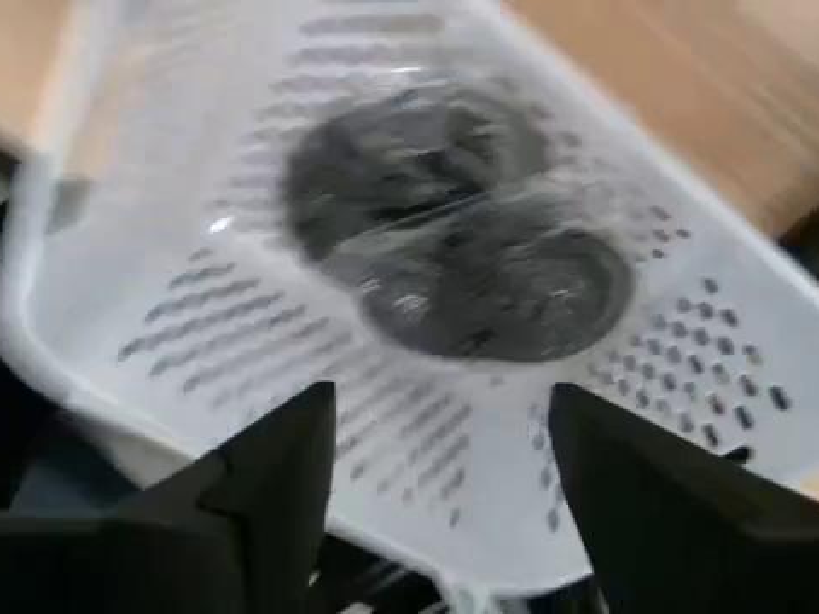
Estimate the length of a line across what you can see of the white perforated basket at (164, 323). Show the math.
Physical span ≈ 16.8 cm
Opposite edges: (354, 539), (555, 53)
Apparent span = √((555 − 354)² + (539 − 53)²) = 526 px
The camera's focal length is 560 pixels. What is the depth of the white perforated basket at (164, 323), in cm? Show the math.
Depth = focal length × physical span ÷ apparent span = 560 × 16.8 ÷ 526 = 17.9 cm
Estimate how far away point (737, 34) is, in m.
0.16
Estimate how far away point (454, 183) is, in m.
0.19
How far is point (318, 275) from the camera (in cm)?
22.0
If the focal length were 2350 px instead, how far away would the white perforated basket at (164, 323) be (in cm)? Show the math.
Depth = focal length × physical span ÷ apparent span = 2350 × 16.8 ÷ 526 = 75.1 cm
